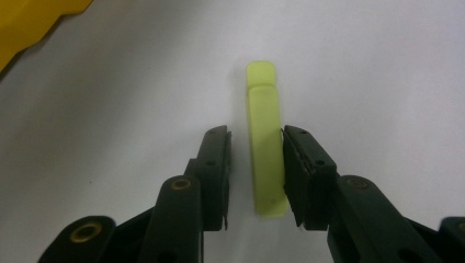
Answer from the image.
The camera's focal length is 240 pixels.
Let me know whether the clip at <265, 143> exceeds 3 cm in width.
No

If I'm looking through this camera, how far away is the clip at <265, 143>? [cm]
About 9.0 cm

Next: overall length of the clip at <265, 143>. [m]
About 0.061 m

